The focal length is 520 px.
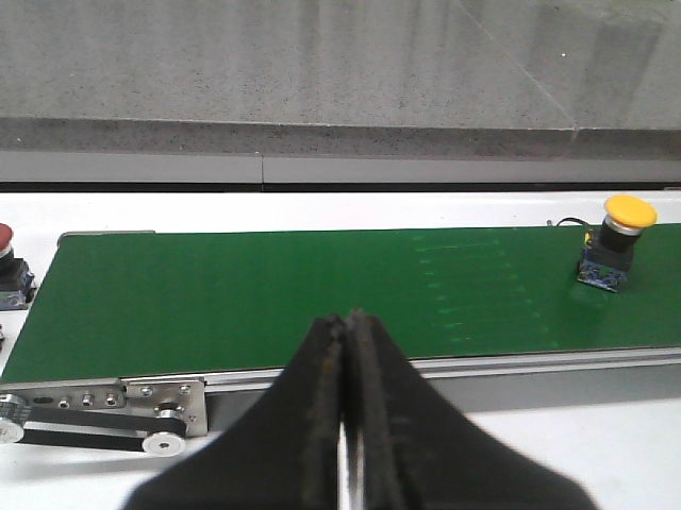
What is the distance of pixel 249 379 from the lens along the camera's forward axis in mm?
358

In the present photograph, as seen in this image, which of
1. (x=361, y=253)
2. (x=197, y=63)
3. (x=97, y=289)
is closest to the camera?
(x=97, y=289)

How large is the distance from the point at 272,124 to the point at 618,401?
0.42 m

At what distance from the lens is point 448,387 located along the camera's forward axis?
0.44 meters

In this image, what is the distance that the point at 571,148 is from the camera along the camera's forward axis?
63.7 centimetres

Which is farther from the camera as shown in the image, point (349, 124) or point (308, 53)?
point (308, 53)

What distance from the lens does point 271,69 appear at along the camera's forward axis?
697 millimetres

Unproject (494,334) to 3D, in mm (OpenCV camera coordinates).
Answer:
(115, 77, 393)

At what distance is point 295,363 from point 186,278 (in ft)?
1.14

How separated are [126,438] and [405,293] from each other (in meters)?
0.23

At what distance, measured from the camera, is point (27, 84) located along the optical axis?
601 mm

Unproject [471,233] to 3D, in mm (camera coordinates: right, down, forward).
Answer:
(122, 2, 488)

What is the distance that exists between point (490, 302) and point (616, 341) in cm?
9.4

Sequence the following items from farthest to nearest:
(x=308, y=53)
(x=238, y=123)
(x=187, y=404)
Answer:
1. (x=308, y=53)
2. (x=238, y=123)
3. (x=187, y=404)

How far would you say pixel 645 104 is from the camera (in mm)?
685

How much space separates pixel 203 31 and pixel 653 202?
0.67 meters

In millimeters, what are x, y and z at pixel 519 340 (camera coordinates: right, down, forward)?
(133, 81, 389)

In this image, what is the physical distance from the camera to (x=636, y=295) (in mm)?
432

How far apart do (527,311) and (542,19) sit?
77.0cm

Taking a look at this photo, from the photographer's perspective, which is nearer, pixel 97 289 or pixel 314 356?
pixel 314 356

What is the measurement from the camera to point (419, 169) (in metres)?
0.64

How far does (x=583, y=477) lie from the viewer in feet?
1.26

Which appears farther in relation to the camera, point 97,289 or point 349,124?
point 349,124
